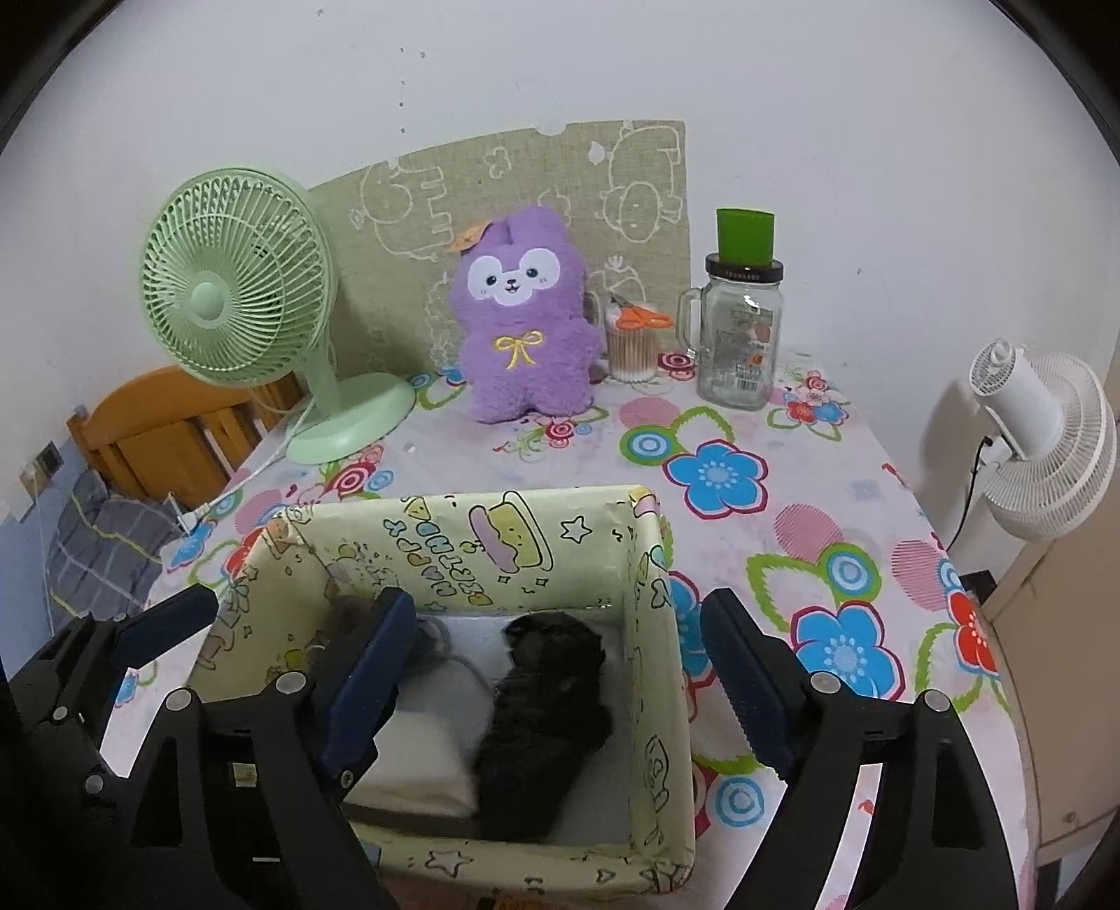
**I'm curious how wide the purple plush toy is. Answer in cm. Round it.**
12 cm

**camera to the flowered table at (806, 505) distance pls
Answer in cm. Round it.**
28 cm

**What's the depth of the green fan in this frame in cm? Round it.**
25 cm

**The purple plush toy is how far from the camera in cm? Round it.**
37 cm

